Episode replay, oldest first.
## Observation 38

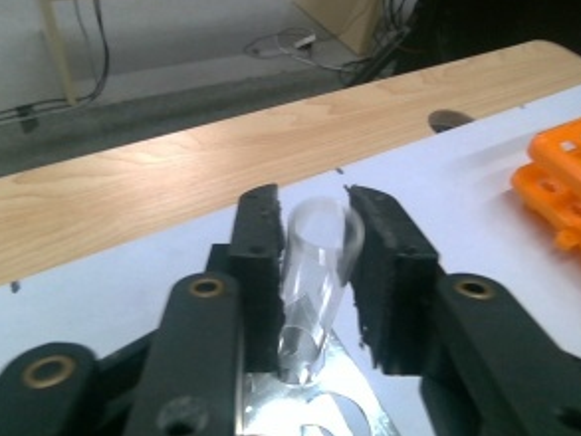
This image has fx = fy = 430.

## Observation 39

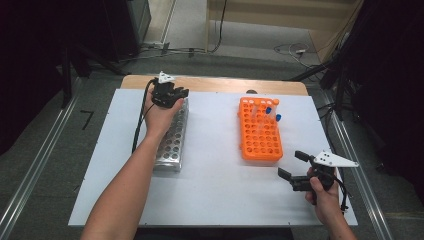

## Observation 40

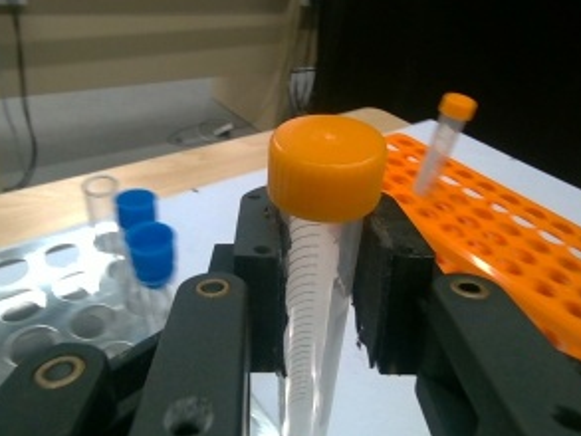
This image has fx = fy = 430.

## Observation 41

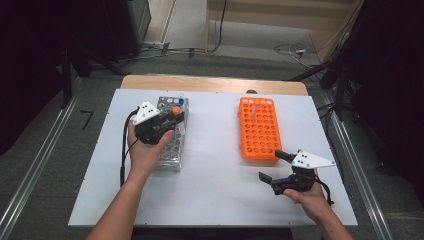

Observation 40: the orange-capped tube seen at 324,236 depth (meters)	0.08
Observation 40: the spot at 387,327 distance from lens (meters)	0.08
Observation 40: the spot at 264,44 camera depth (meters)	1.75
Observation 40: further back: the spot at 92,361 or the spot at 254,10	spot at 254,10
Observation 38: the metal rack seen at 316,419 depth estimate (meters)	0.10
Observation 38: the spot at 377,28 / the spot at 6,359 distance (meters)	1.81
